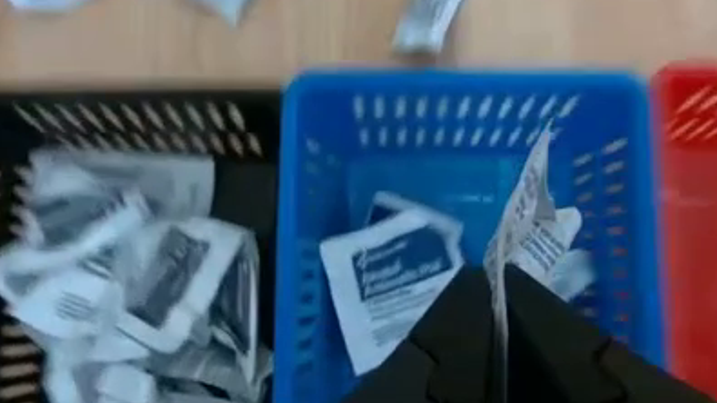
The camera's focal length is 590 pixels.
Based on this photo, what's the distance between the blue bin at pixel [471, 113] and pixel [15, 175]? I need it in mm.
158 millimetres
Relative to the camera, is pixel [596, 93] nearer than pixel [15, 175]? Write 1 for yes and 0 for no.
1
In terms of distance to the camera, which is greater: pixel [69, 293] or pixel [632, 242]?
Pixel [69, 293]
Where along the depth axis is the blue bin at pixel [471, 113], counting from the camera? I need it in mm.
194 millimetres
What distance is pixel [471, 242] from the camera at? I need it in mm.
223 millimetres
